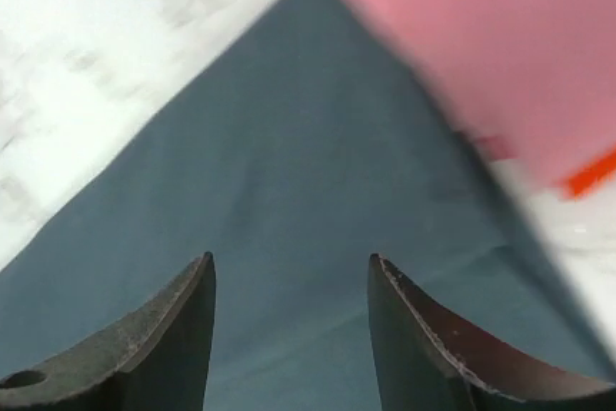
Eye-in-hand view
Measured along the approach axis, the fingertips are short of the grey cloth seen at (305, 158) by 4in.
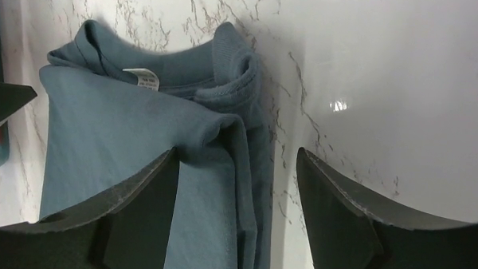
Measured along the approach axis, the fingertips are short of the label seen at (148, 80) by 3in.
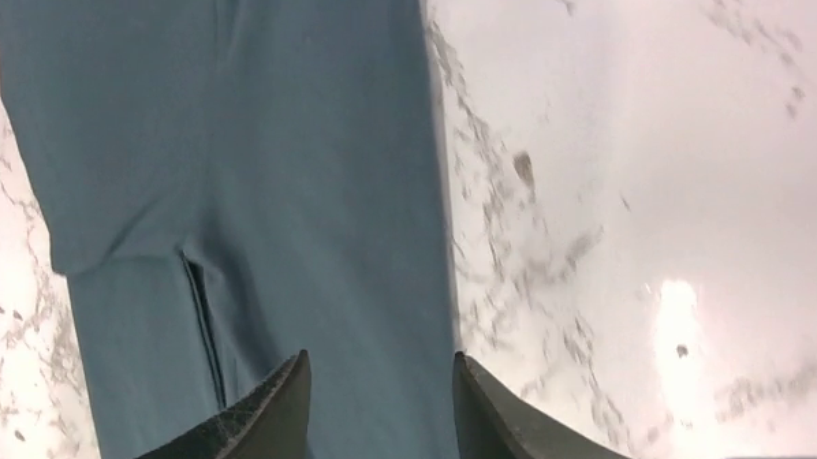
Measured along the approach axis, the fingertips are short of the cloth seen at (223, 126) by 6in.
